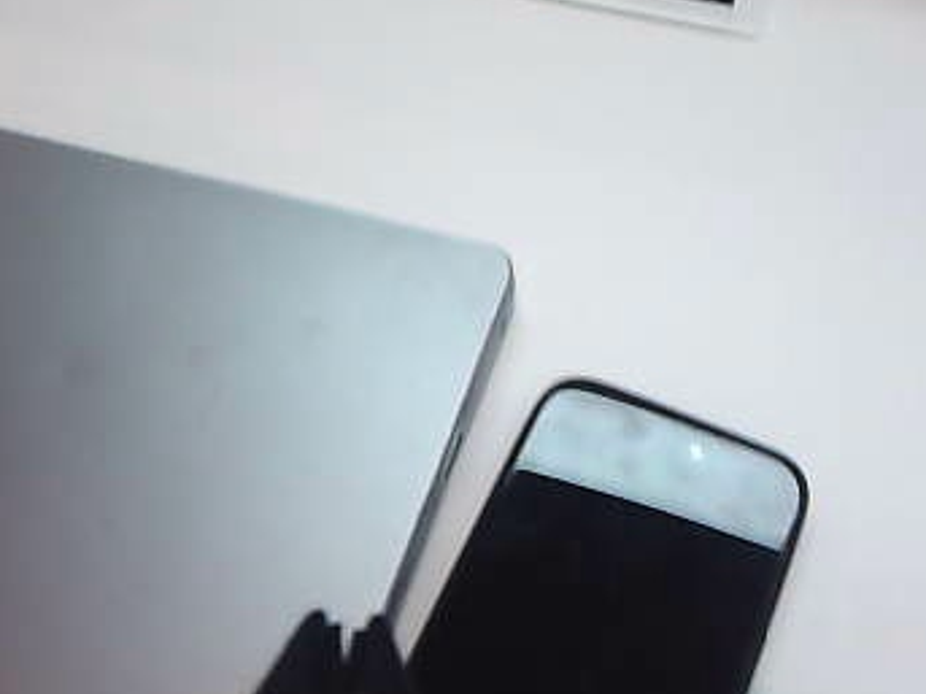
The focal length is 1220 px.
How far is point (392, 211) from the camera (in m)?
0.417
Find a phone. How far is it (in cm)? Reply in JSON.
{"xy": [627, 614], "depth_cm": 32.2}
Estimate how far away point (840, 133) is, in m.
0.419
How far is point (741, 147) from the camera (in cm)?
41.9
